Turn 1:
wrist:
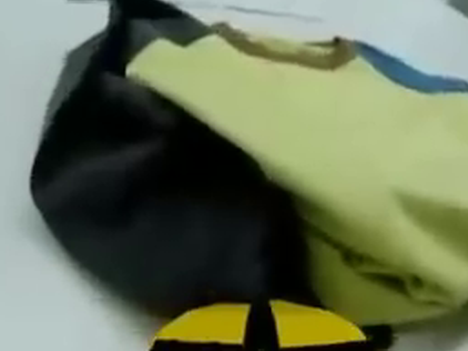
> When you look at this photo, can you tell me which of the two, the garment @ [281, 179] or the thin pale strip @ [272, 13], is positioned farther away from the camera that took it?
The thin pale strip.
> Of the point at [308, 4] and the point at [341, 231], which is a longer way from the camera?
The point at [308, 4].
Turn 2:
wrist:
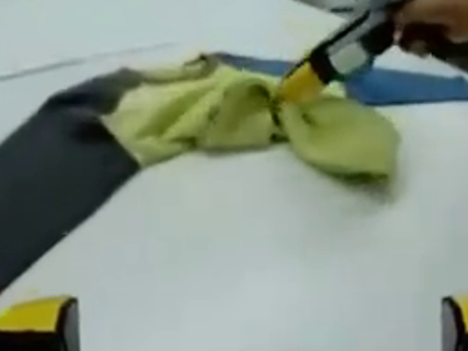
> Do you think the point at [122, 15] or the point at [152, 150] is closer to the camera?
The point at [152, 150].
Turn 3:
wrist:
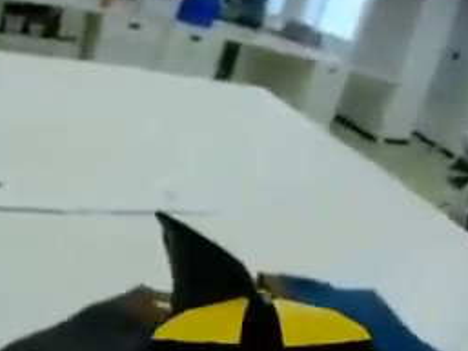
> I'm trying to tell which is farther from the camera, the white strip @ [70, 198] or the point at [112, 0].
The point at [112, 0].
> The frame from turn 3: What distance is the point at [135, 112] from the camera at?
65.5 cm.
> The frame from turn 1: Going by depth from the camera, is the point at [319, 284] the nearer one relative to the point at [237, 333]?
No.
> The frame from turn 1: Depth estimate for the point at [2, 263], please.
13.7 cm.
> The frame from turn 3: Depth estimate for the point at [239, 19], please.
457.8 cm.
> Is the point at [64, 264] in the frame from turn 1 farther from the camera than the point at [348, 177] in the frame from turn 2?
No.
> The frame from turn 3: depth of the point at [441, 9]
365.6 cm.
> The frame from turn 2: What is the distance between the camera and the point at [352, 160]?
32.0 cm.
